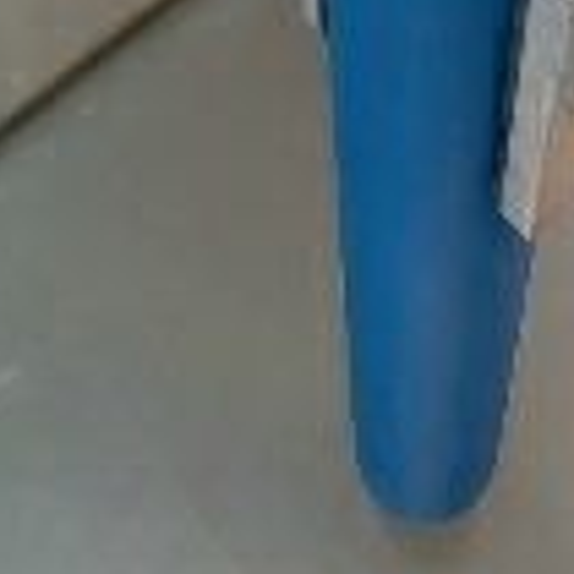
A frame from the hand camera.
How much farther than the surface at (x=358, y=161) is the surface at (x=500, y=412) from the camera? 0.052 m
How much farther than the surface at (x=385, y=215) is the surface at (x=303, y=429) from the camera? 0.124 m
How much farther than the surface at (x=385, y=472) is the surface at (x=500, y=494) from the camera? 0.042 m
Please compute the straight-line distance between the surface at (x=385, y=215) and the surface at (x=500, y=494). 0.132 m
